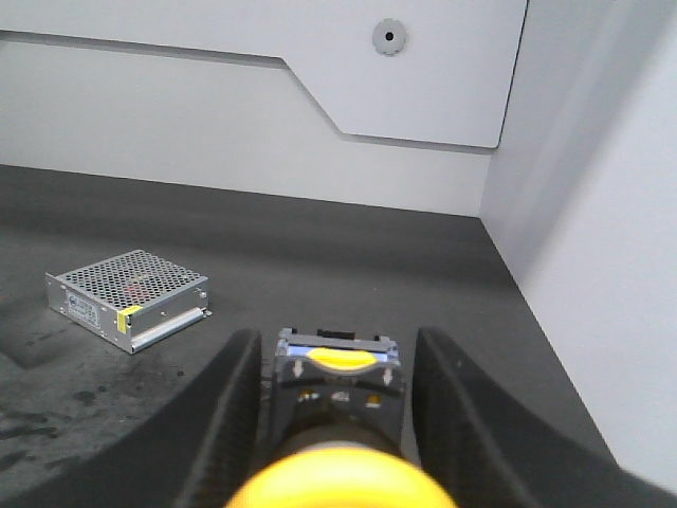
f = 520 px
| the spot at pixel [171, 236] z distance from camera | 73.2cm |
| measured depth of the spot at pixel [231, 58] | 87.1cm |
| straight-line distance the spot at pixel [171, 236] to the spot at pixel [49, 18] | 44.5cm |
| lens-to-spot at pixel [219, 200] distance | 89.8cm |
